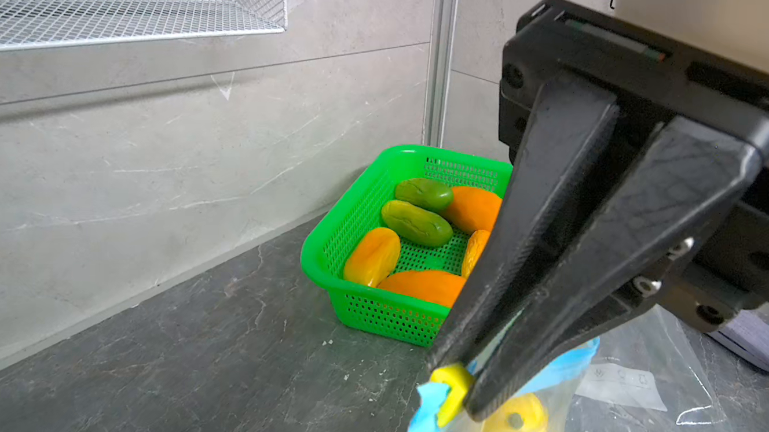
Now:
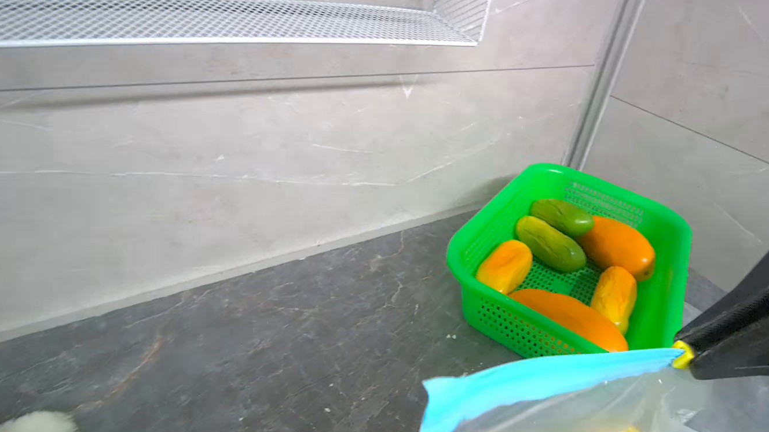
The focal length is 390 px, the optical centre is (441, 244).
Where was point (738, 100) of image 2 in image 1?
hidden
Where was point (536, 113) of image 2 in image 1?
[382, 97]
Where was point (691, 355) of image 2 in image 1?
moved
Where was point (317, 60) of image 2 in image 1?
[90, 70]
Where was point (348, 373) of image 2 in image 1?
[211, 418]
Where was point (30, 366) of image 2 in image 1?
out of view
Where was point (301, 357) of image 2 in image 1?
[147, 418]
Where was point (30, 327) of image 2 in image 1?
out of view
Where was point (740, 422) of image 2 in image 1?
[600, 341]
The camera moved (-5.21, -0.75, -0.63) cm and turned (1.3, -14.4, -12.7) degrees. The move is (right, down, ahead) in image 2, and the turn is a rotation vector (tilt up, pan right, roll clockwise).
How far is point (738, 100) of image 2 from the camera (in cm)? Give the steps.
In image 1: hidden, so can't triangulate
Depth ~ 63.7 cm
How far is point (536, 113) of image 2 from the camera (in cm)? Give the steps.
In image 1: (382, 97)
Lens distortion: small, but non-square pixels can throw off triangulation
Depth ~ 75.3 cm
